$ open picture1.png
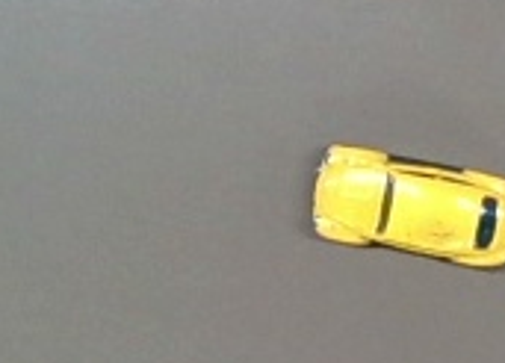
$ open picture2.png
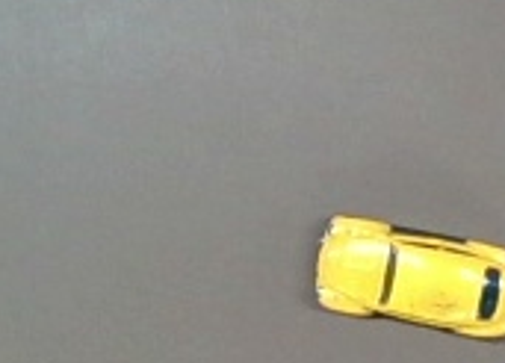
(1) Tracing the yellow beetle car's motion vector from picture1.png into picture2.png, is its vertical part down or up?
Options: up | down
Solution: down
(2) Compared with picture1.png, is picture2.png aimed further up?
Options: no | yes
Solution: yes
